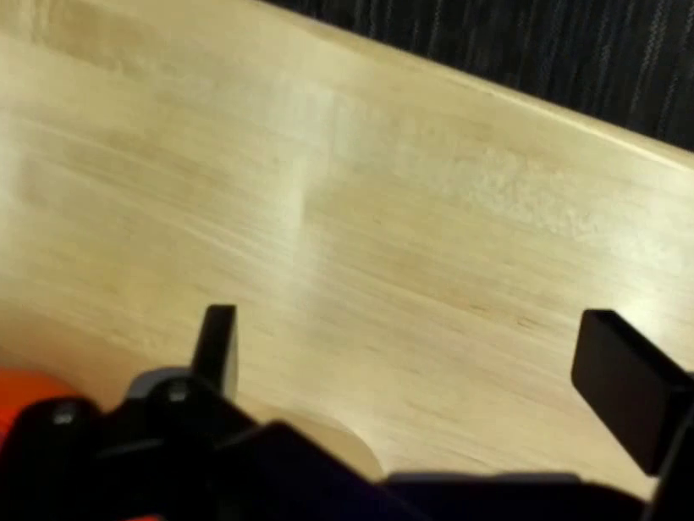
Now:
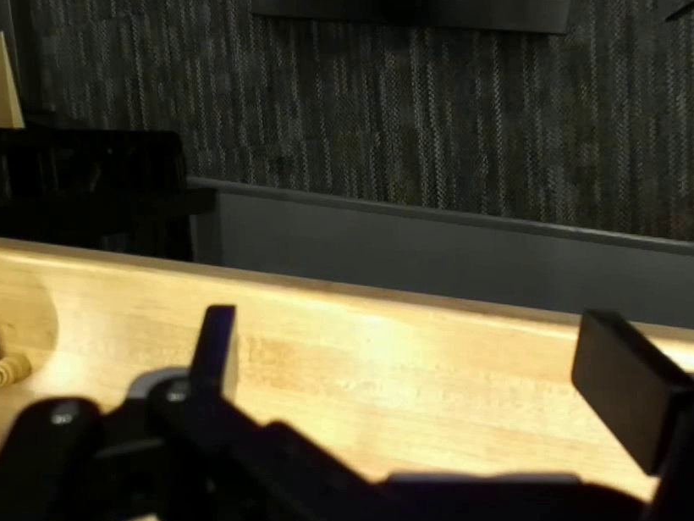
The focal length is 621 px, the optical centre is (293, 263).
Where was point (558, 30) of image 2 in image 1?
out of view
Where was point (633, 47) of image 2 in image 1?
out of view
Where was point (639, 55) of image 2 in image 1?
out of view
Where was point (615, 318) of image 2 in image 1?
on the gripper
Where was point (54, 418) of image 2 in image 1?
on the gripper
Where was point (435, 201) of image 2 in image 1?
hidden
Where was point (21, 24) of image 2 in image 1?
out of view
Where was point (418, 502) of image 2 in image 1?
on the gripper
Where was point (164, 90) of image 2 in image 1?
out of view
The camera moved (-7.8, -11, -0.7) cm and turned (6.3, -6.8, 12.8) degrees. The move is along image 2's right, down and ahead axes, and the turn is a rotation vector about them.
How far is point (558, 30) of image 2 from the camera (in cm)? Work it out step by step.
Match in image 1: out of view, so can't triangulate
Estimated depth: about 113.2 cm
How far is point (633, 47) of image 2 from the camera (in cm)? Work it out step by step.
Match in image 1: out of view, so can't triangulate
Estimated depth: about 113.2 cm
